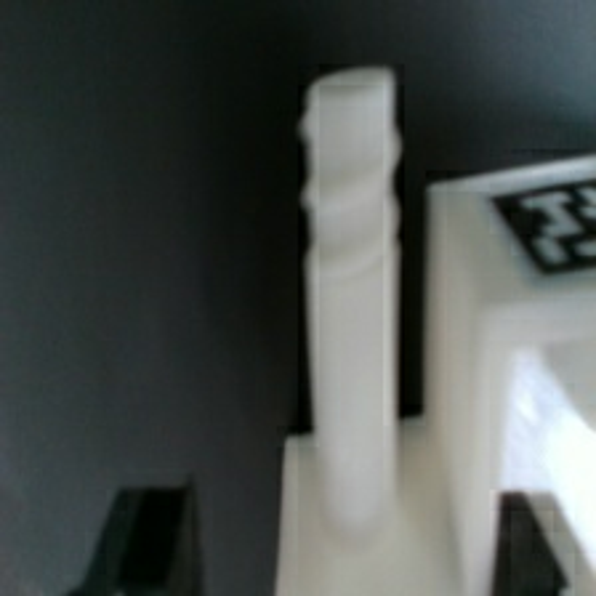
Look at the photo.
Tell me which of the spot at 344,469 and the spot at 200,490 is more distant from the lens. the spot at 200,490
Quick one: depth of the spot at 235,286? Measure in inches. 3.4 inches
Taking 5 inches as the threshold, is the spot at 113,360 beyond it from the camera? no
